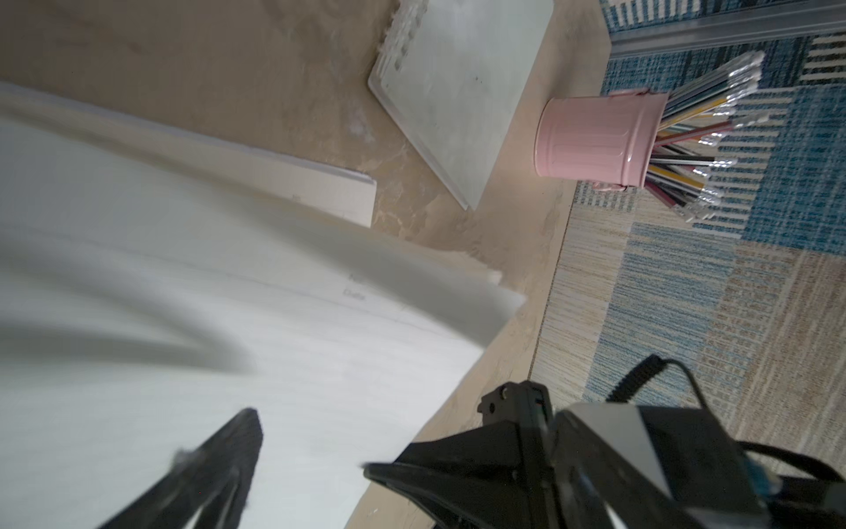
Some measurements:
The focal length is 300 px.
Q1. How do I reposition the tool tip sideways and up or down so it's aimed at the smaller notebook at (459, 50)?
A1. 34 mm right and 114 mm up, roughly.

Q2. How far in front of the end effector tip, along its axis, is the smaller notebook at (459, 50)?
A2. Roughly 175 mm.

